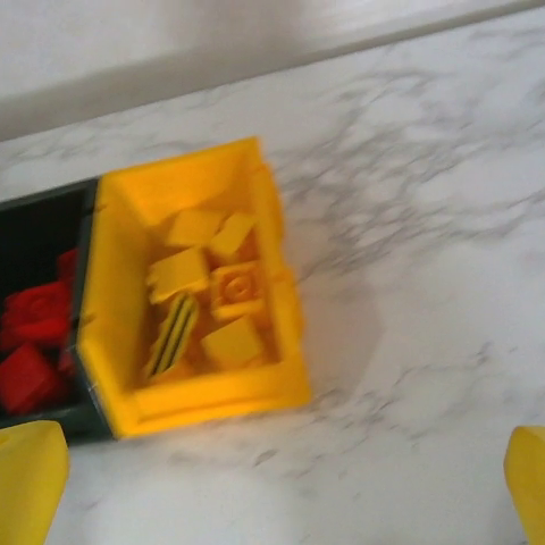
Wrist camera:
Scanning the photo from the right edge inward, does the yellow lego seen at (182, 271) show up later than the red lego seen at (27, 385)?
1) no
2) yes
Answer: 1
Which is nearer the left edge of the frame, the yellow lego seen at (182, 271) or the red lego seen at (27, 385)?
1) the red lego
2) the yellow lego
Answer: 1
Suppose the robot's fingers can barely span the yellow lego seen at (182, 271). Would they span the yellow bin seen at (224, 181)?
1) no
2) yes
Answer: 1
